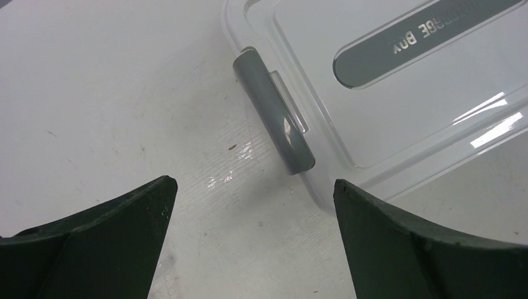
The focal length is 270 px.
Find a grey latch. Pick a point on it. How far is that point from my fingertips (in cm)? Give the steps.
Where the fingertips would meet: at (253, 183), depth ~ 14.9 cm
Grey latch: at (251, 73), depth ~ 21.3 cm
Ahead = object depth - fingertip depth = 21.3 - 14.9 = 6.4 cm
Right of the fingertips ~ -0.3 cm
Down from the fingertips ~ -8.0 cm
Distance = sqrt(ahead**2 + right**2 + down**2) = sqrt(6.4**2 + (-0.3)**2 + (-8.0)**2) = 10.2 cm
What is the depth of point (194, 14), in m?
0.372
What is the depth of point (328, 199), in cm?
20.7
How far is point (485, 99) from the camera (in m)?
0.204
